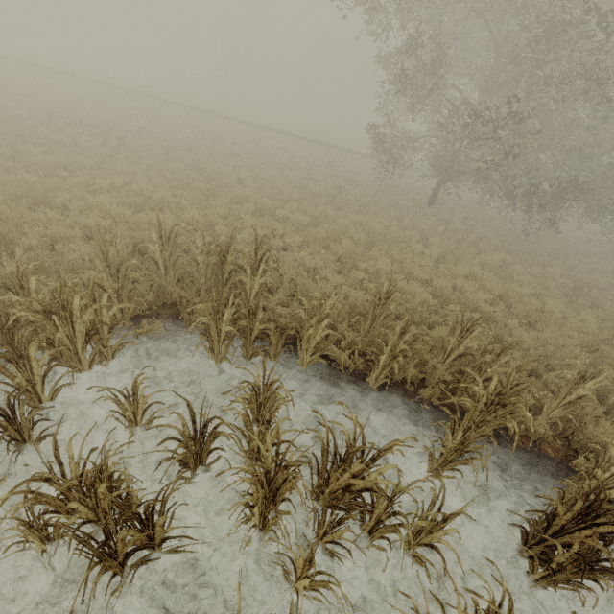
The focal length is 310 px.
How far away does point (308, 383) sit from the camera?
18.3 ft

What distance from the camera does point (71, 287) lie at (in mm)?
3875

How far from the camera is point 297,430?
11.5ft

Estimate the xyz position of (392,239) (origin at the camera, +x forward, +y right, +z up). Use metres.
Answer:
(12.25, 3.43, 2.70)

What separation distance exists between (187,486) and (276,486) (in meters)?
1.53

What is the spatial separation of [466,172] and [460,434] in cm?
1654

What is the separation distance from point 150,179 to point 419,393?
11.3m

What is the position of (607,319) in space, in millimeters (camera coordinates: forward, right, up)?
(10148, 9942, -428)

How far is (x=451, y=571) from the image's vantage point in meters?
3.84

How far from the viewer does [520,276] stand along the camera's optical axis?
1124 cm

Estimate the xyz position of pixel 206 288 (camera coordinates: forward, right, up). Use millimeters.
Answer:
(5898, -1926, 359)

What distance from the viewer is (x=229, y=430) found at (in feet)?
15.4

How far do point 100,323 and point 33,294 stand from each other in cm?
91

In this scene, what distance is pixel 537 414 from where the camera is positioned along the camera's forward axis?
6.00 meters

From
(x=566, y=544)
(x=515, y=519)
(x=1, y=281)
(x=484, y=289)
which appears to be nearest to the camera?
(x=566, y=544)

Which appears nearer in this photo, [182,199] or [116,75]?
[182,199]

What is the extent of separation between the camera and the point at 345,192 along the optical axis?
1562 centimetres

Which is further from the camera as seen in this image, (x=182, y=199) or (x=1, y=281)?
(x=182, y=199)

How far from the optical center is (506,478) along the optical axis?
4.90 metres

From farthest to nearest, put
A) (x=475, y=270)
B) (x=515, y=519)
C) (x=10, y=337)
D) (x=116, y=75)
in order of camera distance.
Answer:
1. (x=116, y=75)
2. (x=475, y=270)
3. (x=515, y=519)
4. (x=10, y=337)

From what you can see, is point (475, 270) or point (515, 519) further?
point (475, 270)

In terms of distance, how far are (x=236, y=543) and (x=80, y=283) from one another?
16.8ft
